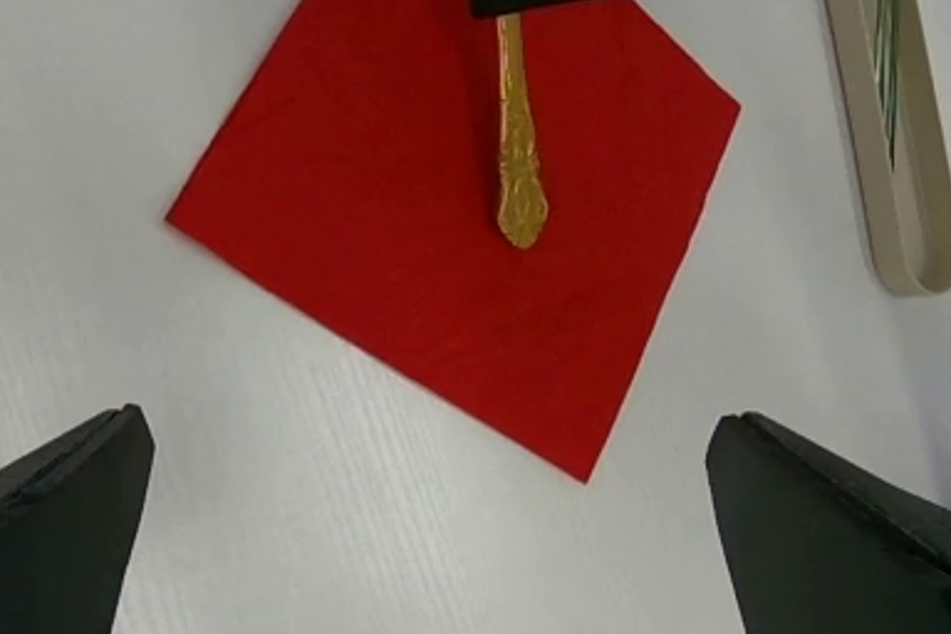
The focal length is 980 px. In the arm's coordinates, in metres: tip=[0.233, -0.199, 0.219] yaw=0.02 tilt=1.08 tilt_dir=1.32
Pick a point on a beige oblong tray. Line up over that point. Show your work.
Beige oblong tray: pixel (907, 194)
Spot straight below the gripper: (163, 452)
Error right in the picture: about 0.373 m
Error up in the picture: about 0.134 m
Picture right, in the arm's axes = (cos(yaw), sin(yaw)) = (cos(0.02), sin(0.02)) = (1.000, 0.020)
Picture up, in the arm's axes = (-sin(yaw), cos(yaw)) = (-0.020, 1.000)
Move = error right * picture right + error up * picture up = 0.373 * (1.000, 0.020) + 0.134 * (-0.020, 1.000) = (0.370, 0.141) m
Goal = tip + move = (0.233, -0.199) + (0.370, 0.141) = (0.603, -0.058) m
Length of the move = sqrt(0.370^2 + 0.141^2) = 0.396 m
Lined up before the move (within 0.02 m)? 0.396 >= 0.02, so no
